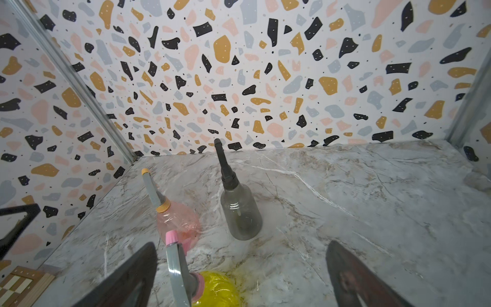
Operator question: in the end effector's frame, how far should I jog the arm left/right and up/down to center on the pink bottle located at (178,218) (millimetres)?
Left 143 millimetres / down 202 millimetres.
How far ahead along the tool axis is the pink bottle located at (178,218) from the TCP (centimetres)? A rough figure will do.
22 centimetres.
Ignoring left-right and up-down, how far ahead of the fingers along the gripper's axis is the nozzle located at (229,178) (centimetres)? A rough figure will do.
20 centimetres.
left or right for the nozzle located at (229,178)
Left.
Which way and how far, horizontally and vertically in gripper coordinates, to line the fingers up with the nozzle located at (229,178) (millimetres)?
Left 26 millimetres / down 96 millimetres.
